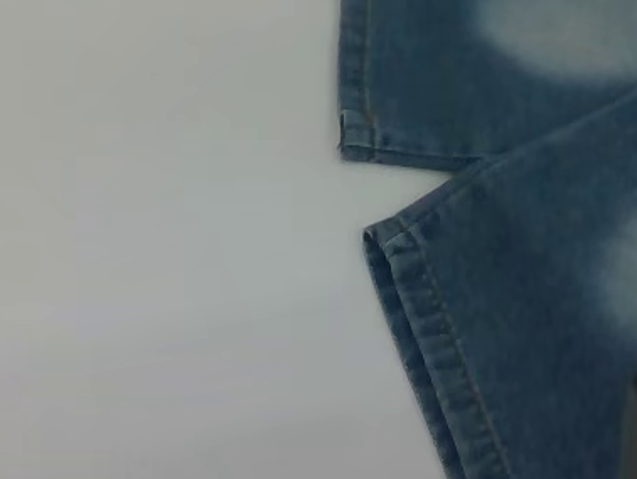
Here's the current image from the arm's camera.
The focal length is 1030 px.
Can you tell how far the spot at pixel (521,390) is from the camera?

447 mm

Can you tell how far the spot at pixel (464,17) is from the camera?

586 mm

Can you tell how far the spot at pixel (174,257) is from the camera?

513 mm

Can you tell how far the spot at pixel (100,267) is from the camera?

513 mm

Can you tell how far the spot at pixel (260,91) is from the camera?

572 mm

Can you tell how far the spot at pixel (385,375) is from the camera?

466 mm

